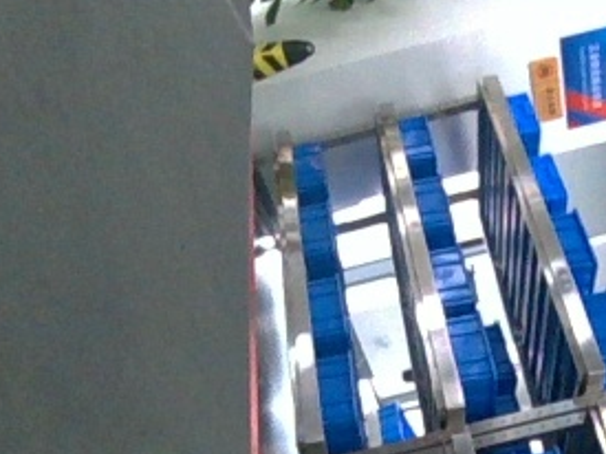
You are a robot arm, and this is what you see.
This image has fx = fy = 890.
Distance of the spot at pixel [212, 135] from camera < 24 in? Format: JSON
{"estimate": false}

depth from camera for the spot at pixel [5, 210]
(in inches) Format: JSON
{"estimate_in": 19}

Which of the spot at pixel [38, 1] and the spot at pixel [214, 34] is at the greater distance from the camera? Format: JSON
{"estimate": "spot at pixel [214, 34]"}

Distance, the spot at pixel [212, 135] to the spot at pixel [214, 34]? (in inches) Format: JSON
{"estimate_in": 8}

